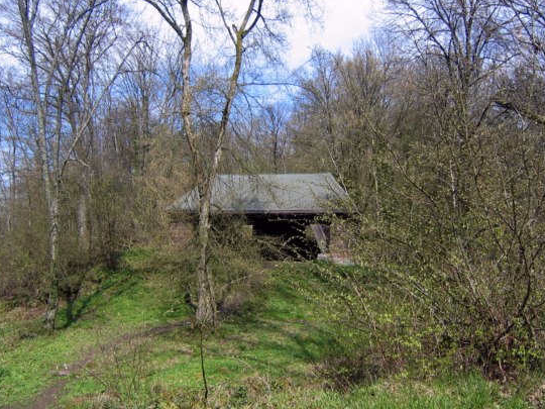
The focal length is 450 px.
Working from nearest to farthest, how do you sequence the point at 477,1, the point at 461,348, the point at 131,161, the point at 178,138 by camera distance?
the point at 461,348 < the point at 477,1 < the point at 178,138 < the point at 131,161

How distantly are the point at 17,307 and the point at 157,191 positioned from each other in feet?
20.3

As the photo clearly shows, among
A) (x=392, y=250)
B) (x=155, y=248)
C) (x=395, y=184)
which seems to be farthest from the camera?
(x=155, y=248)

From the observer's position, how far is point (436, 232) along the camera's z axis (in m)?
5.89

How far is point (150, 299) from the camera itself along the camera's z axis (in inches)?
612

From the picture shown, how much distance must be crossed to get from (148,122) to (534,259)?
26.7 metres

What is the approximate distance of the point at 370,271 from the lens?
616 centimetres

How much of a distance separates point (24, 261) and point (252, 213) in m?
8.29

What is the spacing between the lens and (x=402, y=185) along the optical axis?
710 centimetres

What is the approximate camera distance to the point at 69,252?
1638 cm

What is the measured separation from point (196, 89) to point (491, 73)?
23.6 ft

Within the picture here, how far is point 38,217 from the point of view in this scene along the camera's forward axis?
1589cm

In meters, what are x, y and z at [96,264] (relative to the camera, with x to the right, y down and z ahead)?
(-6.83, 2.31, 17.43)

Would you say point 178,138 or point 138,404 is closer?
point 138,404

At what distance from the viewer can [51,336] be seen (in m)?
12.1

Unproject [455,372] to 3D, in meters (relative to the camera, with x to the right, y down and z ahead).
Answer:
(1.93, 1.76, 4.71)

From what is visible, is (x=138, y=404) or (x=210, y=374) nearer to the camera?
(x=138, y=404)

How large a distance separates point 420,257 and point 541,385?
6.37ft

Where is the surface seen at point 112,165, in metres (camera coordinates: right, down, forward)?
(-10.10, -2.49, 28.30)

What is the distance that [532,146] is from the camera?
15.4ft

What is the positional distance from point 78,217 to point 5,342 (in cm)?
643

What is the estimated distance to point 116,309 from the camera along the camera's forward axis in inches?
581

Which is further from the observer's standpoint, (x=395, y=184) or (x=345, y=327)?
(x=395, y=184)
